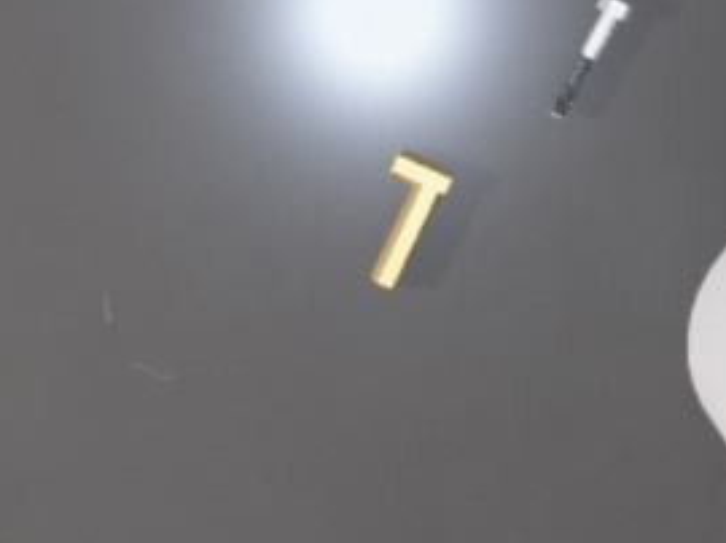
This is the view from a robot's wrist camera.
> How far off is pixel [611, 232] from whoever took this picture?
Relative to the camera, pixel [611, 232] sits at a depth of 399mm.
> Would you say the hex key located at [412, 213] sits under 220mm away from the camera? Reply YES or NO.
NO
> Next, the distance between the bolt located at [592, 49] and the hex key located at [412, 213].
The bolt located at [592, 49] and the hex key located at [412, 213] sit about 67mm from each other.
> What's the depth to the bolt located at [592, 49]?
From the look of it, the bolt located at [592, 49] is 379mm from the camera.
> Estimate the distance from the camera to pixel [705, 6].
In camera coordinates, pixel [705, 6] has a depth of 383mm.
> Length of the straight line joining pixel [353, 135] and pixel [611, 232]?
The distance of pixel [353, 135] from pixel [611, 232] is about 81mm.
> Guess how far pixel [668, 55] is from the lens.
In camera coordinates, pixel [668, 55] has a depth of 386mm.
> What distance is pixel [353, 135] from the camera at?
The distance between the lens and pixel [353, 135] is 392mm.
